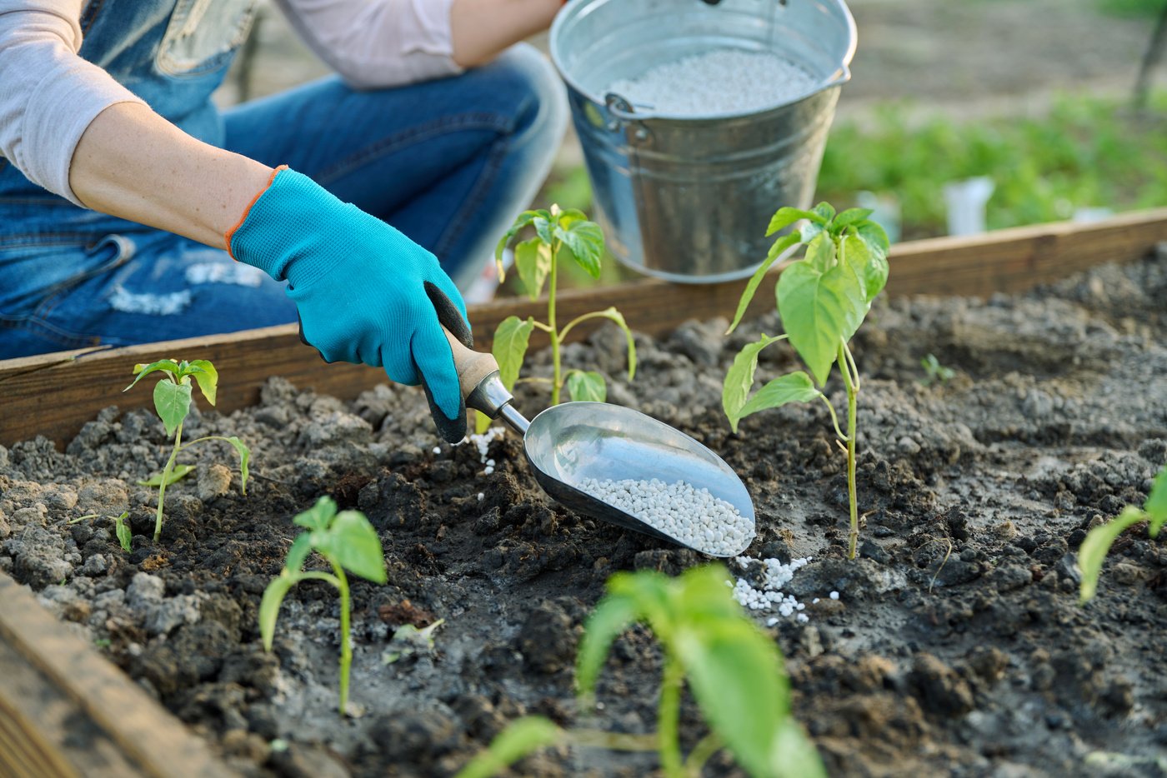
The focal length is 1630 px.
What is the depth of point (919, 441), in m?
1.119
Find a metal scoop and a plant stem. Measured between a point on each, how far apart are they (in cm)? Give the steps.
Metal scoop: pixel (600, 449), depth ≈ 107.0 cm
Plant stem: pixel (849, 446), depth ≈ 98.6 cm
Difference across the image ≈ 15.0 cm
Depth difference = 107.0 - 98.6 = 8.4 cm
Distance = sqrt(difference across the image^2 + depth difference^2) = sqrt(15.0^2 + 8.4^2) = 17.2 cm
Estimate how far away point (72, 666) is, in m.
0.828
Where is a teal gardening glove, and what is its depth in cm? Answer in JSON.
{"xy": [358, 288], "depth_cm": 102.0}
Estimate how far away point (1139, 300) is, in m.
1.362
